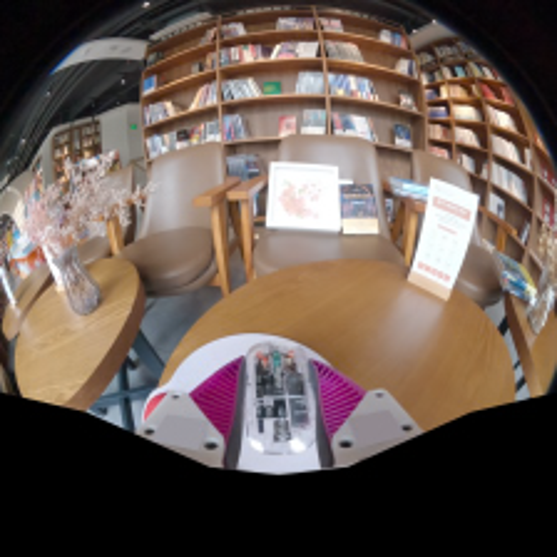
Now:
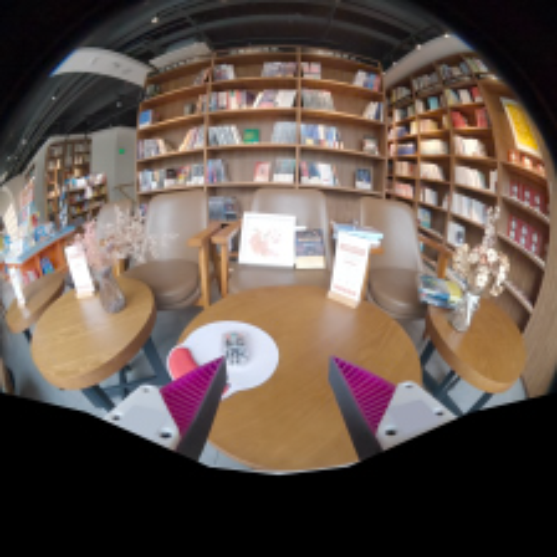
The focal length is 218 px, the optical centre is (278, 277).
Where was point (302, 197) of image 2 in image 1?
[344, 145]
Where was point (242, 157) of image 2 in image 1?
[263, 112]
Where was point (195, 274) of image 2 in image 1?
[208, 245]
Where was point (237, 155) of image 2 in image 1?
[257, 110]
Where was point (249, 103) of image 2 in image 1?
[266, 55]
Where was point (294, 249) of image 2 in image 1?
[339, 209]
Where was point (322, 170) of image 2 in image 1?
[356, 123]
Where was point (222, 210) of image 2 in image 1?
[243, 168]
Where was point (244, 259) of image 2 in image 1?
[274, 222]
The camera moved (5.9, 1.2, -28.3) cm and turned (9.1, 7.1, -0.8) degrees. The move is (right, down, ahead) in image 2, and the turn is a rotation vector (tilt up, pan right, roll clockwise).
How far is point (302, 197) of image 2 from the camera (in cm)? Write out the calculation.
Same point in image 1: (344, 145)
Lens distortion: too large to triangulate
Depth by eye ≈ 122.4 cm
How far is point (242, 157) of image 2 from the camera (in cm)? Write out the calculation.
Same point in image 1: (263, 112)
Lens distortion: too large to triangulate
Depth by eye ≈ 206.3 cm
